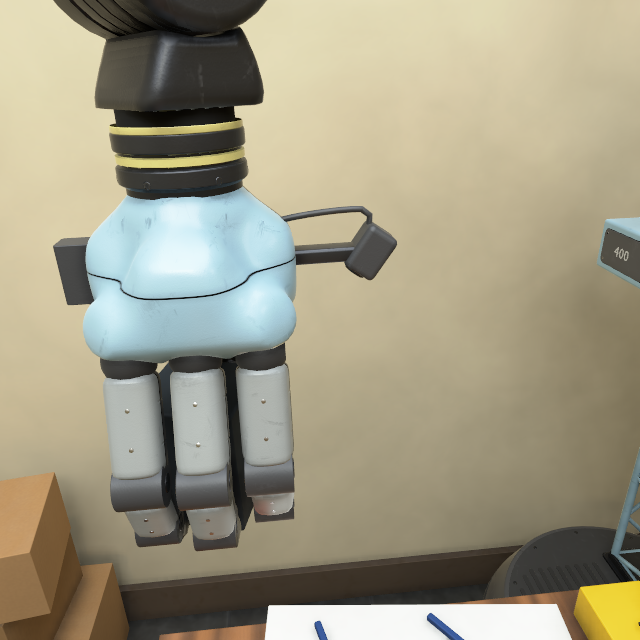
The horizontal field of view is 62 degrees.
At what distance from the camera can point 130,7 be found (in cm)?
19.4

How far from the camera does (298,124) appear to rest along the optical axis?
3.326 feet

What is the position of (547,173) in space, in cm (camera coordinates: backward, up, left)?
(-110.0, 30.0, -46.6)

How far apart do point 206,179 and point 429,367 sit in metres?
1.094

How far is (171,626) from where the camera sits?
4.826ft

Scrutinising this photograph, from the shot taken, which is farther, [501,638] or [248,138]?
[248,138]

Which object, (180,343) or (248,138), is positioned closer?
(180,343)

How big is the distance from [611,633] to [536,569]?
2.548 feet

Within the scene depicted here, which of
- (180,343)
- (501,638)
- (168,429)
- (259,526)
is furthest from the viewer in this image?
(259,526)

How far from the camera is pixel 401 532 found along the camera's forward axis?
147.6cm

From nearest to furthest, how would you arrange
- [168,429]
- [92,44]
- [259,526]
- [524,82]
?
[168,429], [92,44], [524,82], [259,526]

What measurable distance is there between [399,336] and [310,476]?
1.438ft

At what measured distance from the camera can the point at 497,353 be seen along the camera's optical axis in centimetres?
126.7

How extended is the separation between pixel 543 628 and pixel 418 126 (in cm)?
84.3

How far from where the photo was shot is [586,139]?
107.9 centimetres

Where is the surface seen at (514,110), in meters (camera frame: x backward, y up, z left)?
(-1.042, 0.407, -0.378)

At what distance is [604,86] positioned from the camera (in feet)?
3.412

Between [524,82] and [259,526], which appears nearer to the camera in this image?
[524,82]

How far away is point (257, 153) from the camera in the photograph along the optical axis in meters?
1.028

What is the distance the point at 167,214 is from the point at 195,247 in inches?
0.85

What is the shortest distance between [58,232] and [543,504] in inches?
54.73

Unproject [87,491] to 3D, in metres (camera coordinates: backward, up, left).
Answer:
(-1.316, -0.420, 0.570)

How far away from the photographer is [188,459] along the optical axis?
24.2cm
